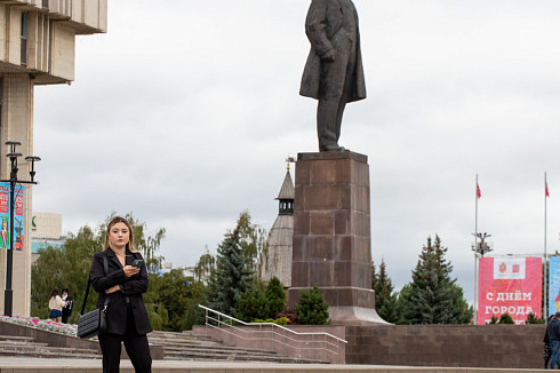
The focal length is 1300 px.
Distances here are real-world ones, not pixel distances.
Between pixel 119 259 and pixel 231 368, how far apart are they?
7.76 metres

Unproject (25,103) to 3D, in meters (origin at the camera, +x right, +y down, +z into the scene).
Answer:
(-9.43, -3.07, 48.30)

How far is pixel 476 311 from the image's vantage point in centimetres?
6732

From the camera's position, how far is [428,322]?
5201 cm

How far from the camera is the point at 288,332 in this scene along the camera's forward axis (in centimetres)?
2865

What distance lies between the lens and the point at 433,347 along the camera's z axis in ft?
90.9

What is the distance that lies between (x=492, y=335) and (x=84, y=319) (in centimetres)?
1919

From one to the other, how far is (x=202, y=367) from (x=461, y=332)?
12137 millimetres

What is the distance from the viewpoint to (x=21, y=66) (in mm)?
46216

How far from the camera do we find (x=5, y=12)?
4486cm

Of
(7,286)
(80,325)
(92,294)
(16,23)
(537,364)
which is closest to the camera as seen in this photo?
(80,325)

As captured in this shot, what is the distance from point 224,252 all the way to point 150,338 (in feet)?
68.1

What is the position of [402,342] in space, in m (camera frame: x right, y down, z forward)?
(2.64, 3.35, 27.83)

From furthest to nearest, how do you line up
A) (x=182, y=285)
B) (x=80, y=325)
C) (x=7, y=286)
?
(x=182, y=285), (x=7, y=286), (x=80, y=325)

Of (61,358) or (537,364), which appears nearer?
(61,358)

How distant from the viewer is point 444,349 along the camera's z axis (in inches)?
1087

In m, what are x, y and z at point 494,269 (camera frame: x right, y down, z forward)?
(11.14, 4.31, 67.27)

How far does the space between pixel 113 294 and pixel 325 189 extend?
63.7 feet

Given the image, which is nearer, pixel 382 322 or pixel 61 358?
pixel 61 358

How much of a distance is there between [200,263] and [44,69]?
2102cm

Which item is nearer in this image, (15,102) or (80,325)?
(80,325)

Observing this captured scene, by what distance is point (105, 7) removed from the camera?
49.6 m

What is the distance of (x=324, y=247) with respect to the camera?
2847 cm
